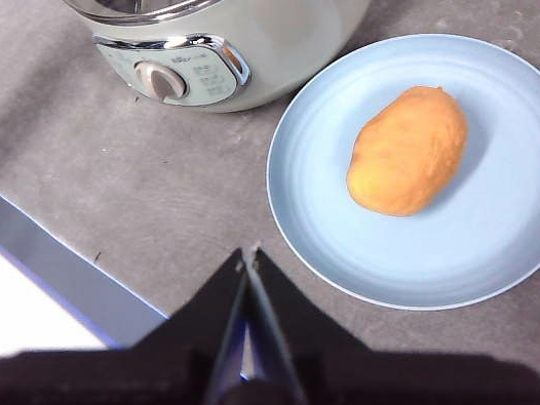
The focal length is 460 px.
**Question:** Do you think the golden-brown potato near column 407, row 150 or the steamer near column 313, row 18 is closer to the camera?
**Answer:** the golden-brown potato

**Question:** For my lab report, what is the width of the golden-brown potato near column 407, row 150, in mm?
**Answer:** 62 mm

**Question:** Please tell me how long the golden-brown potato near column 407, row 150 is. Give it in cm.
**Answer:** 8.9 cm

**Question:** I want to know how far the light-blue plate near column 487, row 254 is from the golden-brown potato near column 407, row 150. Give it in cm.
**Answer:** 8.5 cm

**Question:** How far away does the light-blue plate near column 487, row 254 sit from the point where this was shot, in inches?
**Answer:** 11.4 in

